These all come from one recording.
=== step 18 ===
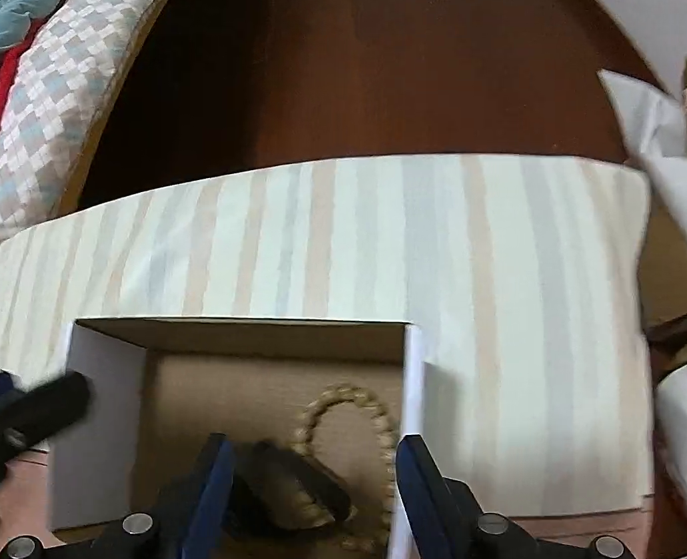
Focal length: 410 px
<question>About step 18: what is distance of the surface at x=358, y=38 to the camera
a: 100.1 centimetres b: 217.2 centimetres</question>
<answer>a</answer>
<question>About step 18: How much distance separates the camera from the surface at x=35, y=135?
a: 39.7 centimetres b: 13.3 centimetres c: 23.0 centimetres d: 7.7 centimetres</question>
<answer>a</answer>
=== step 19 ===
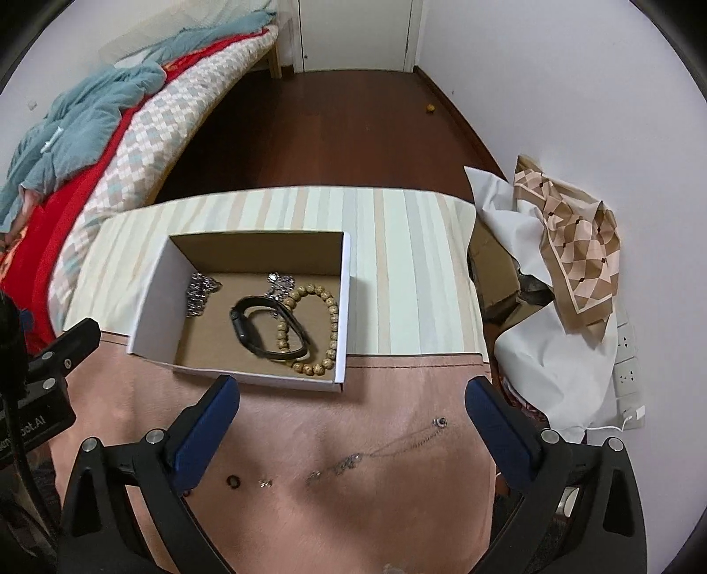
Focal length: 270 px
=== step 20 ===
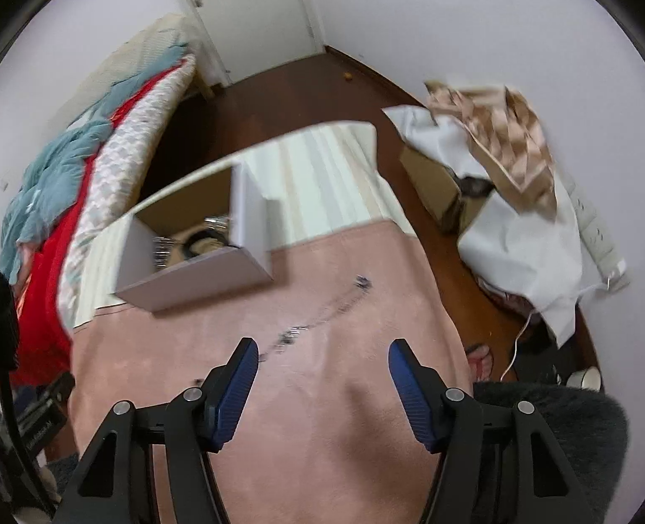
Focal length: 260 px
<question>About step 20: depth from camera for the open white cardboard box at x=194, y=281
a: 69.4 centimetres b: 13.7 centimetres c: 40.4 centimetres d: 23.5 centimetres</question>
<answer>d</answer>
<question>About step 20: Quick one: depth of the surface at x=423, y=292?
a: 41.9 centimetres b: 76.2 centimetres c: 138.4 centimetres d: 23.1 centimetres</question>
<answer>d</answer>
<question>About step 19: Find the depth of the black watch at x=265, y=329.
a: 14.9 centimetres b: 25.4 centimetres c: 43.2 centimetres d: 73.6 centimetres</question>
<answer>b</answer>
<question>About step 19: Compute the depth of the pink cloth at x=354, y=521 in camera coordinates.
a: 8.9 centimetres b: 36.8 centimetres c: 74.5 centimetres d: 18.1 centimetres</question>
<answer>d</answer>
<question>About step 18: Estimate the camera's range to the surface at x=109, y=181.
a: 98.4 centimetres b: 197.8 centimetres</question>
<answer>a</answer>
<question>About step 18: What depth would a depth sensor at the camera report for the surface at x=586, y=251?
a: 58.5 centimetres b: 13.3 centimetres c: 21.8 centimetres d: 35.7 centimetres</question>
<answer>c</answer>
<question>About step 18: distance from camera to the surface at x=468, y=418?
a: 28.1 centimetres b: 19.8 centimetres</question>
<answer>b</answer>
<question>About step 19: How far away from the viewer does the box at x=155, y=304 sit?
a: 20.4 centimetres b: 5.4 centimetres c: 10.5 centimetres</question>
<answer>a</answer>
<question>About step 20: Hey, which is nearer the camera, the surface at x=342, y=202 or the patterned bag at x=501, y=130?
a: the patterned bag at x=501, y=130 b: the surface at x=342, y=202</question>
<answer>b</answer>
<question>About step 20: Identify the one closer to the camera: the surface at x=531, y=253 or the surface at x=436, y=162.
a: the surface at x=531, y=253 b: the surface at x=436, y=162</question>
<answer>a</answer>
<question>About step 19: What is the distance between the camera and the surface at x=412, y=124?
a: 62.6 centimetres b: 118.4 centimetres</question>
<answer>b</answer>
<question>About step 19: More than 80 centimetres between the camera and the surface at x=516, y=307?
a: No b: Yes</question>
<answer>a</answer>
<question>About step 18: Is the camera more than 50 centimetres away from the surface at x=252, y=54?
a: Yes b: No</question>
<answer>a</answer>
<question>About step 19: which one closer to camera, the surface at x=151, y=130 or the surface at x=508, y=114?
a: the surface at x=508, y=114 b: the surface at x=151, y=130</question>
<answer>b</answer>
